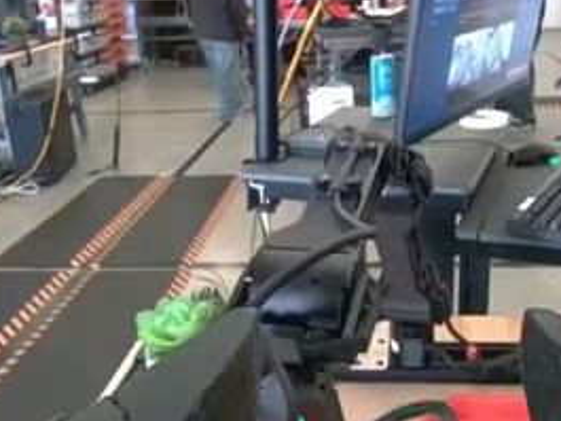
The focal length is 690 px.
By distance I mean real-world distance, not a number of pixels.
the point at (204, 339) ↔ the point at (500, 136) distance: 1.71 meters
farther object (the point at (204, 339) | the point at (276, 191)): The point at (276, 191)
the point at (276, 191) → the point at (149, 233) length: 2.51 meters
the point at (125, 240)/the point at (500, 136) farther from lens: The point at (125, 240)
deeper of the point at (43, 345) and the point at (528, 223): The point at (43, 345)
